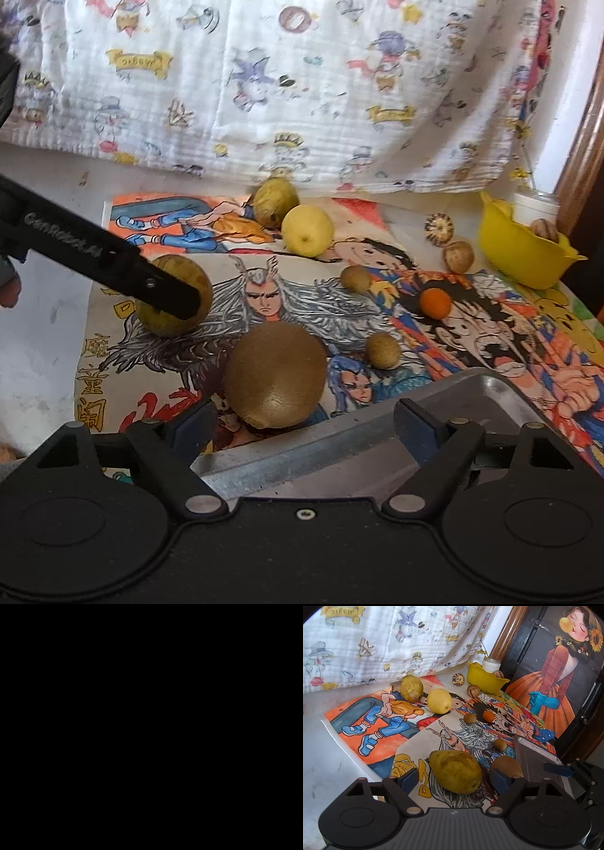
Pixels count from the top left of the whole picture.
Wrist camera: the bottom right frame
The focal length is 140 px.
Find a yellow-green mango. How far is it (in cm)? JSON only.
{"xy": [456, 771], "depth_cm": 14.3}
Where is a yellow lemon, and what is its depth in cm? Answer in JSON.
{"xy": [439, 701], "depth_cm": 27.7}
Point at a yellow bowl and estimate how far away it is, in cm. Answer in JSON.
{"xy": [484, 680], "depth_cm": 54.1}
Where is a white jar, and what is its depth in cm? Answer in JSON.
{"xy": [491, 664], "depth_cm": 52.2}
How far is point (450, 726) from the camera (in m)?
0.28
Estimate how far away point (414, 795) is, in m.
0.14
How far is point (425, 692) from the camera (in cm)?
37.4
